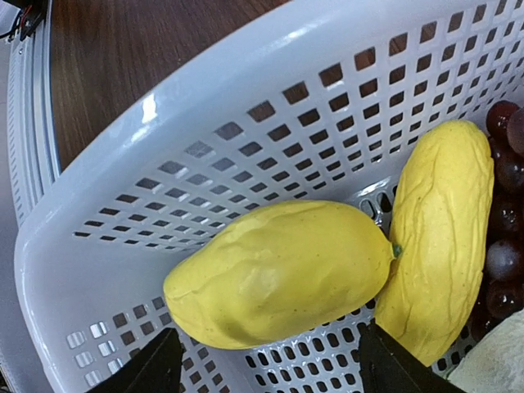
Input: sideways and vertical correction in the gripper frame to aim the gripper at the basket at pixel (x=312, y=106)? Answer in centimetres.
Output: 1.1 centimetres right, then 8.0 centimetres up
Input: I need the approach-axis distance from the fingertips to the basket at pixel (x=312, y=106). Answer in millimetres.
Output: ~15 millimetres
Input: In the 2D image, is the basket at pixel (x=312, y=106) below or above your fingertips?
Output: above
